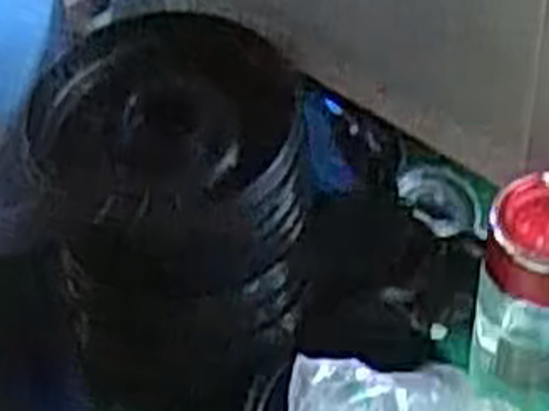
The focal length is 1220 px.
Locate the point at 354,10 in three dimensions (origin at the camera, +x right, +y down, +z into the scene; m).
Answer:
(0.062, -0.150, 0.947)

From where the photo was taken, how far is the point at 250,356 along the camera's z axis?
70.4 centimetres

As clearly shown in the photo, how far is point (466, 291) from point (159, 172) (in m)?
0.22

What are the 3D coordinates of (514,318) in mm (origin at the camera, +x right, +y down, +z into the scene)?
(119, 56, 598)

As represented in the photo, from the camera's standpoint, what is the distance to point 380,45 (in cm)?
98.0

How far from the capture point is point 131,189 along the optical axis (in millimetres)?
633

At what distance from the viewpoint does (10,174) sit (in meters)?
0.74

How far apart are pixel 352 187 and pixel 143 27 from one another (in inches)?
7.78

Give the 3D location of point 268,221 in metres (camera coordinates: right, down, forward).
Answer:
(-0.003, 0.008, 0.650)

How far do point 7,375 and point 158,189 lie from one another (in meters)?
0.28

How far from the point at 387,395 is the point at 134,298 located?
0.17 metres

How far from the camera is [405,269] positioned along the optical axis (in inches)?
29.12

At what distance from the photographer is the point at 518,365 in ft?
2.20

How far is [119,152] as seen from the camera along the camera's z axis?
2.094ft

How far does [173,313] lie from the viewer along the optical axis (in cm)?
67.6

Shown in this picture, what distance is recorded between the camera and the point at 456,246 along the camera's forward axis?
76.8 cm
